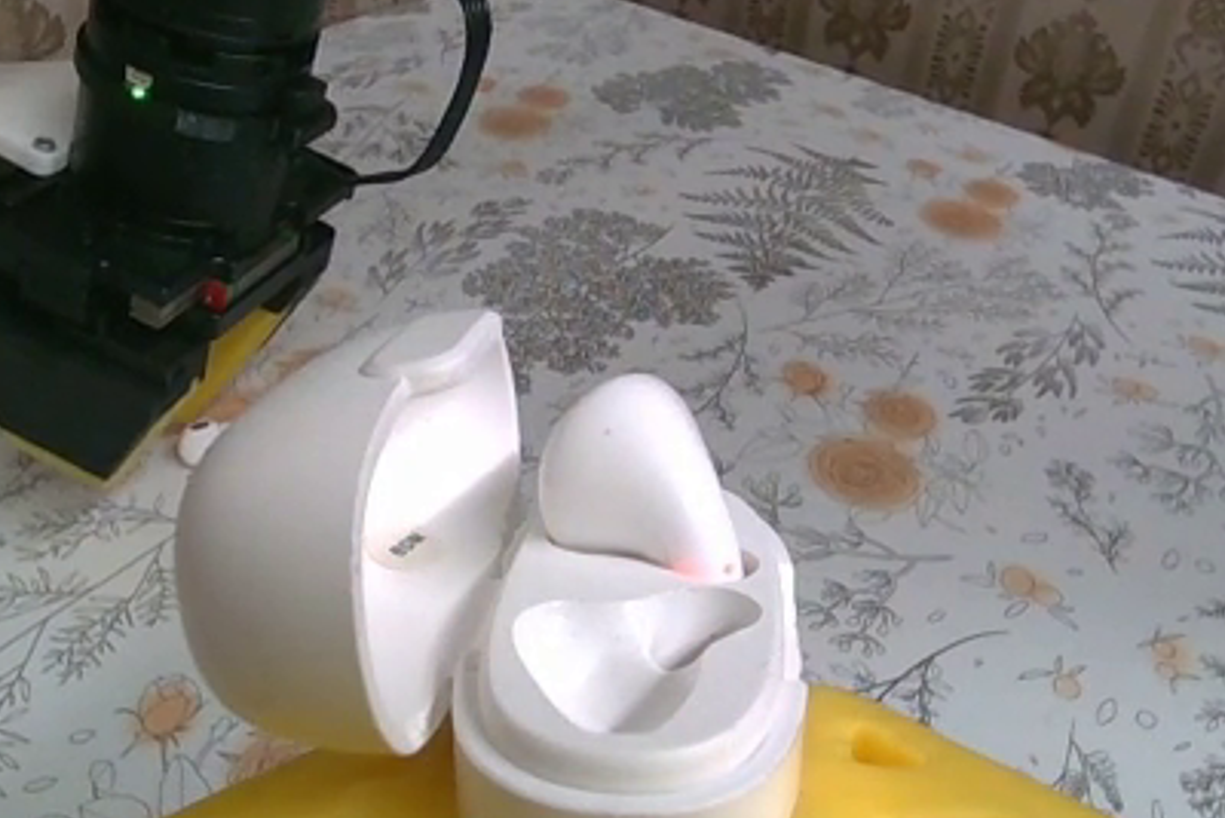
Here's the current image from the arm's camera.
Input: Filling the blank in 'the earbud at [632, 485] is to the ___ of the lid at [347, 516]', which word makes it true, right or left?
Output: Right
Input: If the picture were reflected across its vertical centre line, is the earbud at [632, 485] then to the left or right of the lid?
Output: Left
